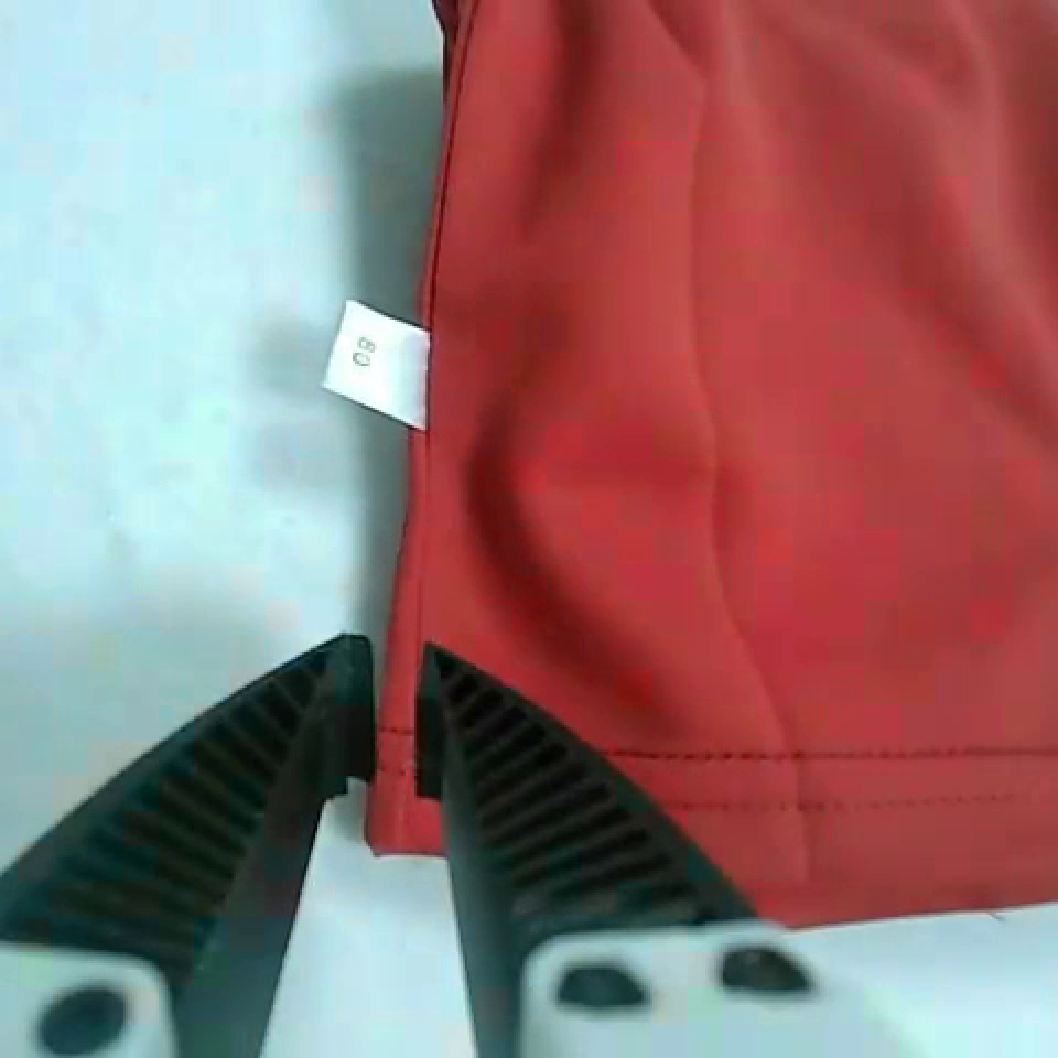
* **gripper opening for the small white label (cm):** 1.5
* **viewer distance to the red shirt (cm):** 16.1
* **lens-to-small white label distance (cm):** 14.9
